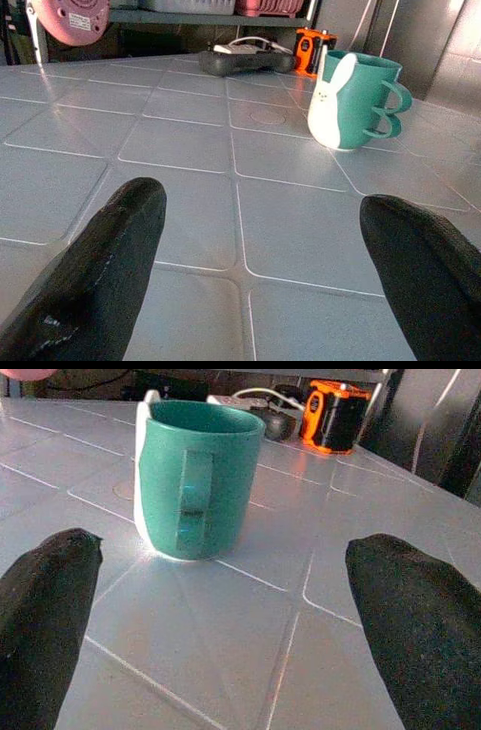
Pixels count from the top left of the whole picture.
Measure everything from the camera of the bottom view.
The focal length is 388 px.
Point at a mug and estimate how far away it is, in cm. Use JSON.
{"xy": [193, 480], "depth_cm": 22.2}
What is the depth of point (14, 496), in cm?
32.4
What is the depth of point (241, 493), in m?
0.239
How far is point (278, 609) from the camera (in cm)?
23.5
